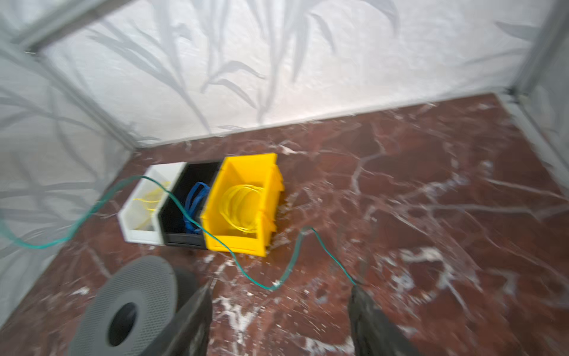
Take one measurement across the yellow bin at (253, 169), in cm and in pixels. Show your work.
True size ~ 18.0 cm
Edge pixels: (232, 250), (251, 155)
Apparent size = sqrt((251 - 232)**2 + (250 - 155)**2) = 97 px
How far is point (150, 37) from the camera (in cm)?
51.1
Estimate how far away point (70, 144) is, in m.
0.681
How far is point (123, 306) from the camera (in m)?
0.337
